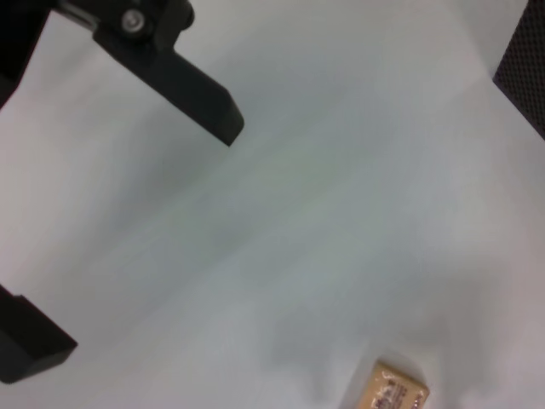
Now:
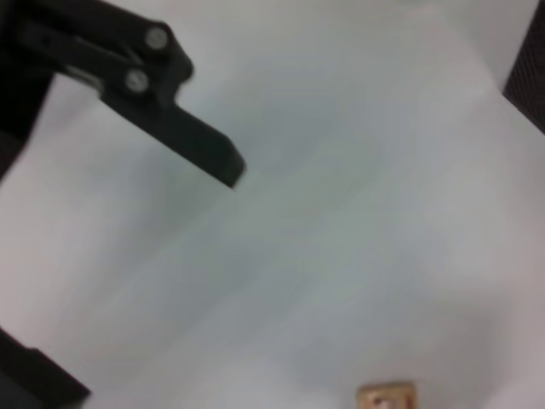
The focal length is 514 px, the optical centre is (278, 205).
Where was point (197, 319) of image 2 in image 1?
[186, 276]
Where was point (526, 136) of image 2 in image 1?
[512, 124]
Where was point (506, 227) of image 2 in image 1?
[485, 209]
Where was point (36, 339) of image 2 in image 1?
[23, 289]
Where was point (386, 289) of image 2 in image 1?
[368, 259]
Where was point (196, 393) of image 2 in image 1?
[180, 345]
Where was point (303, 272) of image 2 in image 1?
[291, 238]
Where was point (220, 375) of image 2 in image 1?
[205, 330]
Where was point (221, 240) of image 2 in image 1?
[214, 203]
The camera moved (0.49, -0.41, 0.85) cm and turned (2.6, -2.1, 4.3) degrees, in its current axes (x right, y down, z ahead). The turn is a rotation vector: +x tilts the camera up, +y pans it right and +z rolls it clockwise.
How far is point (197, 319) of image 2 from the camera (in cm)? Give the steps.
In image 1: (186, 276)
Lens distortion: small
With the camera's turn undone = (186, 276) rotated by (-2.6, 2.1, -4.3) degrees = (211, 305)
Disparity in x = 211 − 197 = 14 px
Pixels from centre = 211 − 278 = -67 px
Depth = (focal length × move right − pixels from centre × move ahead) / disparity = (514 × 0.49 − (-67) × 0.85) / 14 = (251.86 − (-56.95)) / 14 = 308.81 / 14 = 22.1 cm
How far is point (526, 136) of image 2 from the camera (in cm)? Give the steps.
In image 1: (512, 124)
Lens distortion: small
With the camera's turn undone = (512, 124) rotated by (-2.6, 2.1, -4.3) degrees = (527, 128)
Disparity in y = 128 − 136 = -8 px, too small to triangulate
Depth ≈ 20.2 cm
